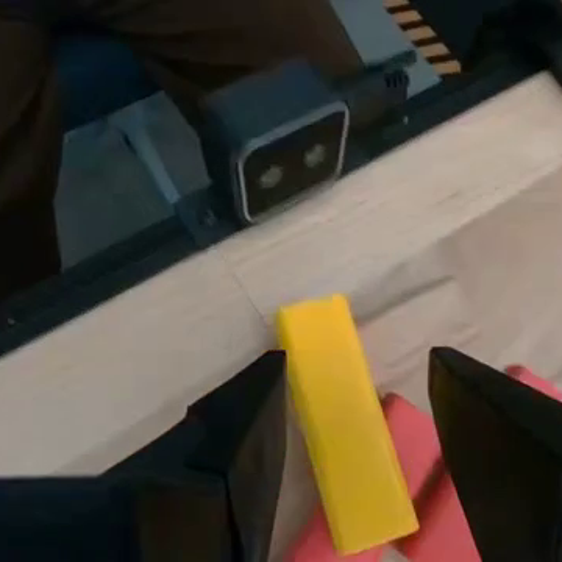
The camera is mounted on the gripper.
Laterally, the red block at pixel x=430, y=462 lies away from the gripper tips by 0.027m to the right.
Laterally, the yellow block at pixel x=342, y=420 lies away from the gripper tips by 0.001m to the left.
From the wrist cam's viewpoint, getting the tool on the yellow block at pixel x=342, y=420 means going down.
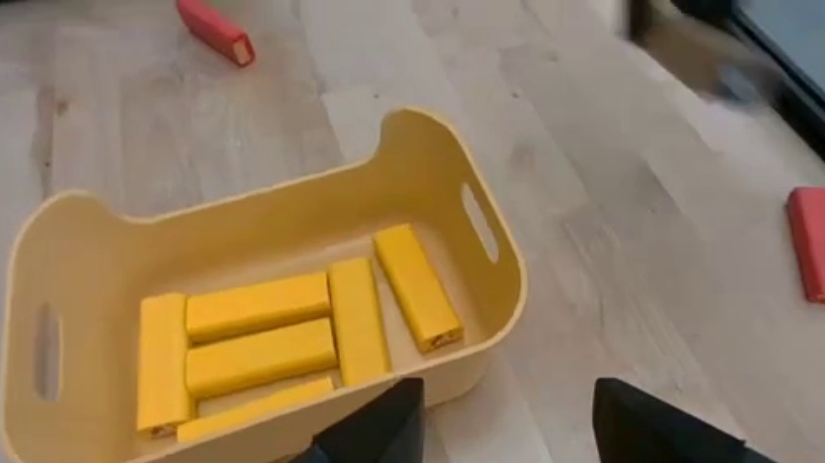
Laterally, the yellow tray at pixel x=260, y=335 lies away from the gripper tips by 0.114m to the left.
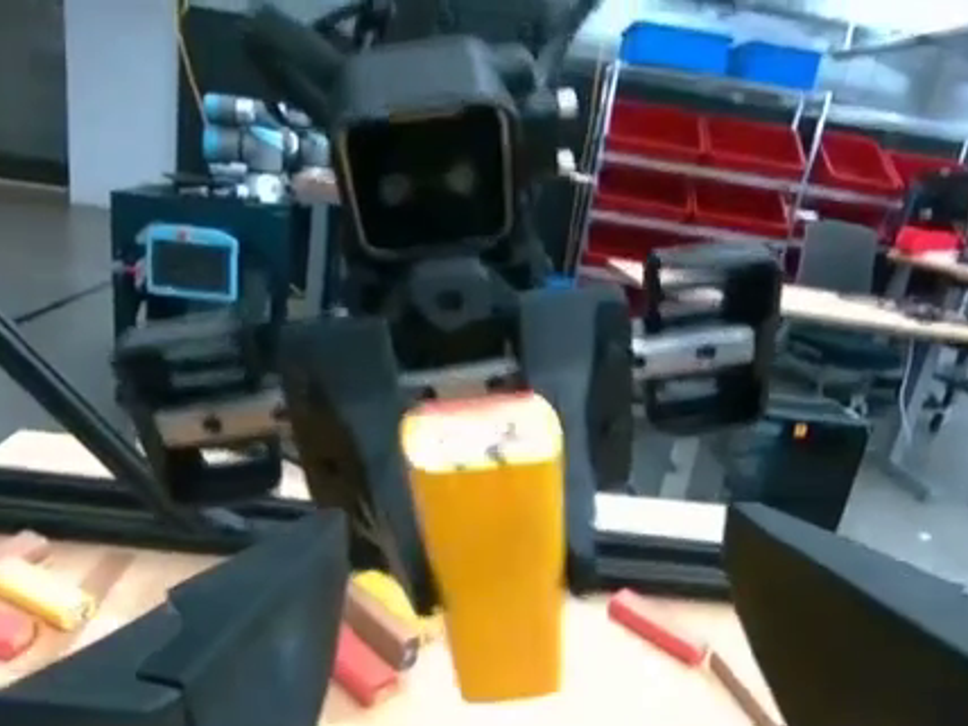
Laterally, the block lies away from the gripper tips by 0.005m to the left.
